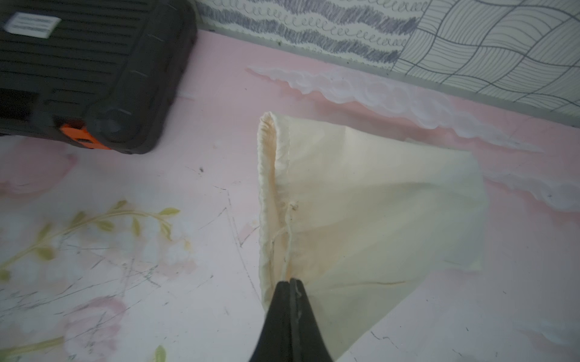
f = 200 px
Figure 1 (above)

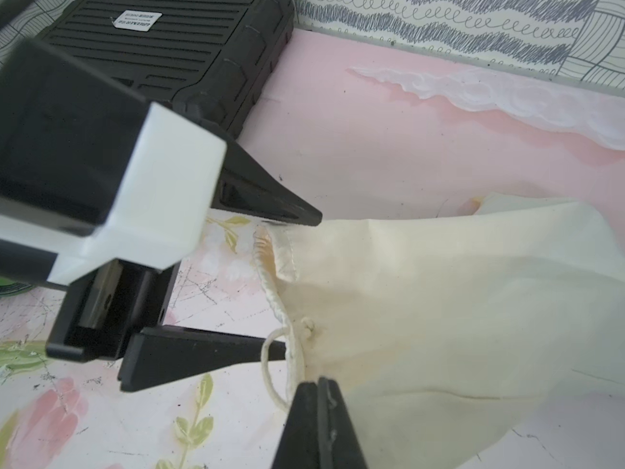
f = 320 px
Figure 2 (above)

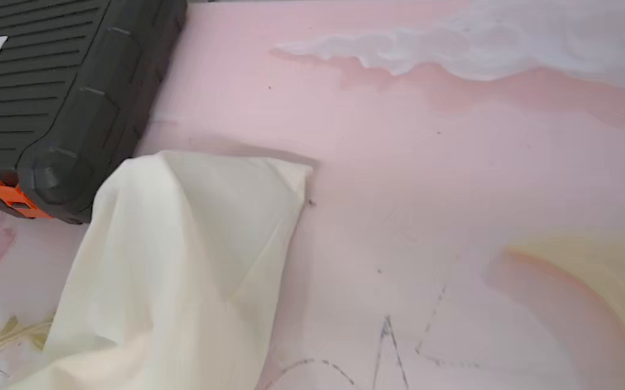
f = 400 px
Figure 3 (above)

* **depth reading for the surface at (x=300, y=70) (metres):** 0.389
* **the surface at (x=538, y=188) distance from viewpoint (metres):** 0.300
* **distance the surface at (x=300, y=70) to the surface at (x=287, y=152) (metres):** 0.085
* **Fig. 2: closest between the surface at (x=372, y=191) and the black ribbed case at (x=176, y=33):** surface at (x=372, y=191)
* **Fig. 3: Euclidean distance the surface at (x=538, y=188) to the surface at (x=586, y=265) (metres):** 0.052
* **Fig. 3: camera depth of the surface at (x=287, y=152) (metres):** 0.346
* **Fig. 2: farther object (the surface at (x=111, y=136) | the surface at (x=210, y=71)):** surface at (x=210, y=71)
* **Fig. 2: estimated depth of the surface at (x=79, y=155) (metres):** 0.065
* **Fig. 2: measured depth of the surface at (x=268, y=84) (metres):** 0.482
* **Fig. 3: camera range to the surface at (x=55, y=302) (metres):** 0.310
